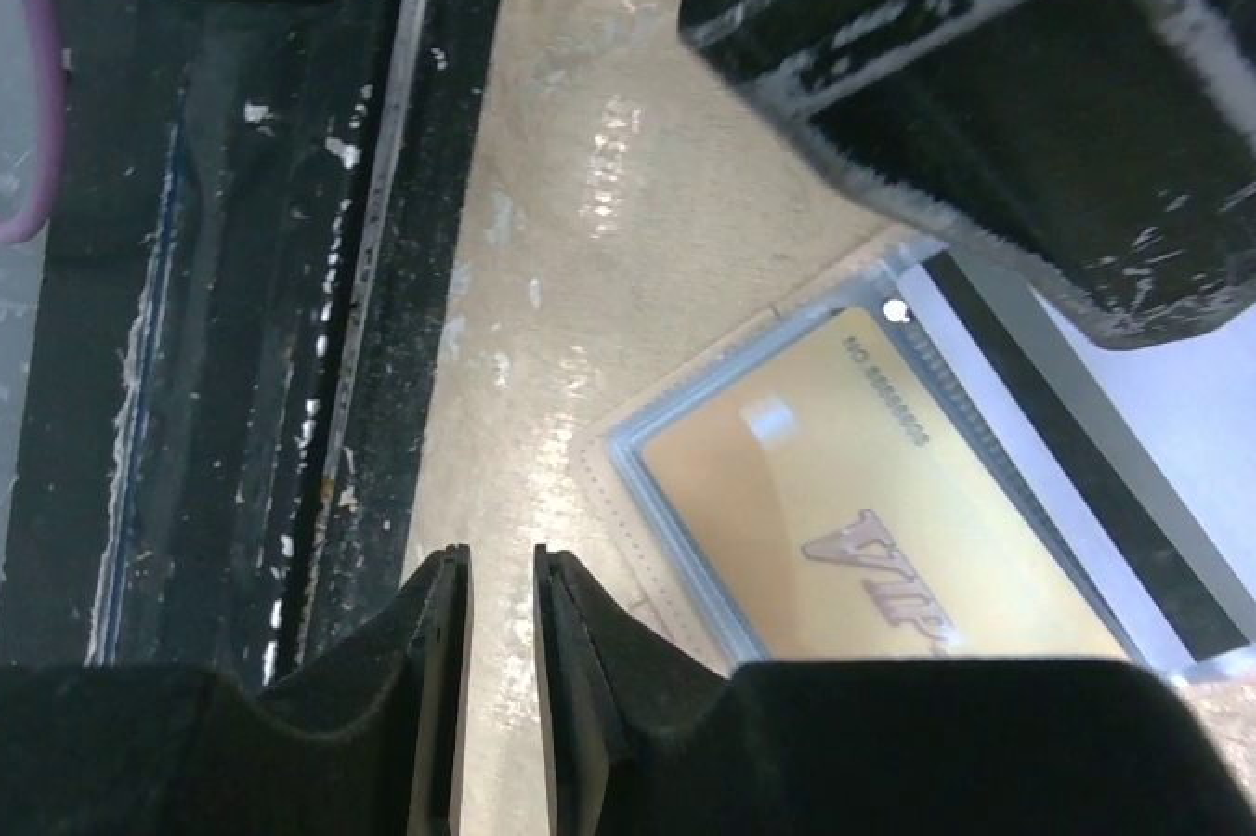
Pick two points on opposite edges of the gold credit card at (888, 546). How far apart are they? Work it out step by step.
Real size ≈ 5.8 cm
Edge pixels: (763, 641), (987, 472)
Apparent size = √((987 - 763)² + (641 - 472)²) = 281 px
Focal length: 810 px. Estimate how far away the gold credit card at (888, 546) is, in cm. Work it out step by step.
Distance from the camera = focal length · real size / apparent size = 810 · 5.8 / 281 = 16.7 cm
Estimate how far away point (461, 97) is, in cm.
20.8
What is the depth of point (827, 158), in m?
0.065
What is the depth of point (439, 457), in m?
0.213
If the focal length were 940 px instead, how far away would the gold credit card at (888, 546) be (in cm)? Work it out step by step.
Distance from the camera = focal length · real size / apparent size = 940 · 5.8 / 281 = 19.4 cm
